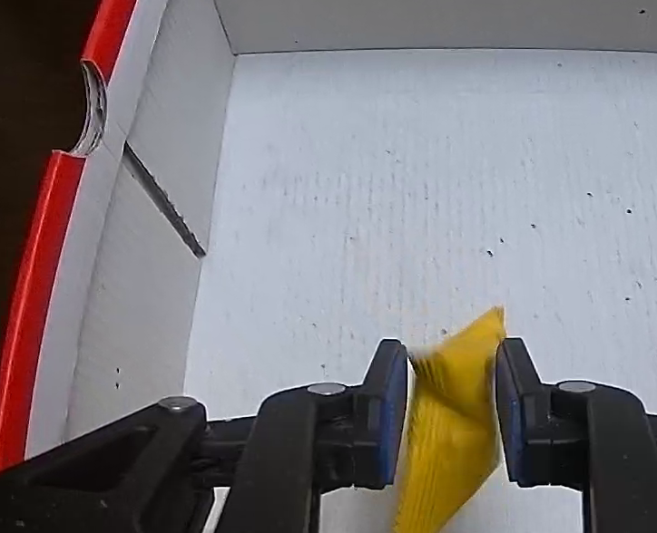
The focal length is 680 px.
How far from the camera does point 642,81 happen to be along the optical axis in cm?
25.8

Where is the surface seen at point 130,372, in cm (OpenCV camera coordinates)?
(-5.9, 3.1, 19.2)

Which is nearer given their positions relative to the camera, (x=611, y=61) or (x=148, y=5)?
(x=148, y=5)

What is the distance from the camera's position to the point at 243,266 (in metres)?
0.253

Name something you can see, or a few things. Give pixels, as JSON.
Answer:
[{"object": "yellow packet", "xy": [450, 425]}]

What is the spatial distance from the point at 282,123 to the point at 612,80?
14.0cm

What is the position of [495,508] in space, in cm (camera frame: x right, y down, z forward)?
(5.1, 8.0, 20.7)

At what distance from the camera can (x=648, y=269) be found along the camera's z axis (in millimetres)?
228

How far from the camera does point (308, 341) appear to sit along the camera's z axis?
239 mm

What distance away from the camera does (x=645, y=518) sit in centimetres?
6.4

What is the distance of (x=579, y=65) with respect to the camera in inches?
10.42

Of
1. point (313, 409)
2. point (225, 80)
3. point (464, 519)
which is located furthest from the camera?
point (225, 80)

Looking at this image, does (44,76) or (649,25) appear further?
(44,76)

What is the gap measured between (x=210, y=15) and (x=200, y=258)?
9.6 cm

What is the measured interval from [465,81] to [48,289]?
0.191 m

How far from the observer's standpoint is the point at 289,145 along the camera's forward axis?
0.270 meters

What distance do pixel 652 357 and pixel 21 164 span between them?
1.220m

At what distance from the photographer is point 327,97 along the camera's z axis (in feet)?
0.905
